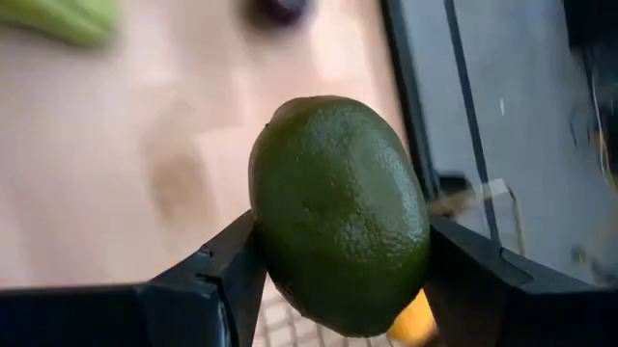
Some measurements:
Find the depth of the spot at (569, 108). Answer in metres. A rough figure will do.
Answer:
Roughly 2.04 metres from the viewpoint.
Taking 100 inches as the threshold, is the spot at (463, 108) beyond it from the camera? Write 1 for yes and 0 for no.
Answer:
0
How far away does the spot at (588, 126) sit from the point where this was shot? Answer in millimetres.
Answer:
Depth: 2130 millimetres.
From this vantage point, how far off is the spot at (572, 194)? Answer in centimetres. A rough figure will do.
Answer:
About 205 centimetres from the camera.
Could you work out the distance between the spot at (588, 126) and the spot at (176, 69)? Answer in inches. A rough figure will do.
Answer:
The distance is about 108 inches.
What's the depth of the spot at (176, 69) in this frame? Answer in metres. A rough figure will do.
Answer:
Approximately 0.28 metres.
